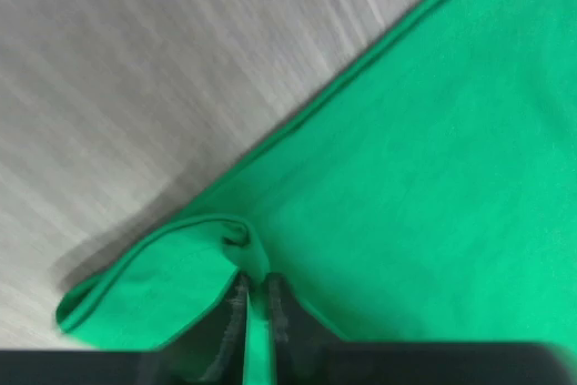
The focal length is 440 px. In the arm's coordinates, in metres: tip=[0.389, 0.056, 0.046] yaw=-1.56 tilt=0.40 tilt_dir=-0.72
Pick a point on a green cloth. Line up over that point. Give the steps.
Green cloth: at (437, 200)
Spot straight below the gripper: (242, 237)
Gap right in the picture ≈ 0.094 m
Gap up in the picture ≈ -0.003 m
Picture right, in the arm's axes = (cos(yaw), sin(yaw)) = (cos(-1.56), sin(-1.56)) = (0.011, -1.000)
Picture up, in the arm's axes = (-sin(yaw), cos(yaw)) = (1.000, 0.011)
Move = gap right × picture right + gap up × picture up = 0.094 × (0.011, -1.000) + (-0.003) × (1.000, 0.011) = (-0.002, -0.094) m
Target = tip + move = (0.389, 0.056) + (-0.002, -0.094) = (0.387, -0.038) m
Distance to move = √((-0.002)² + (-0.094)²) = 0.094 m
Lined up to begin with (within 0.02 m)? 0.094 ≥ 0.02, so no
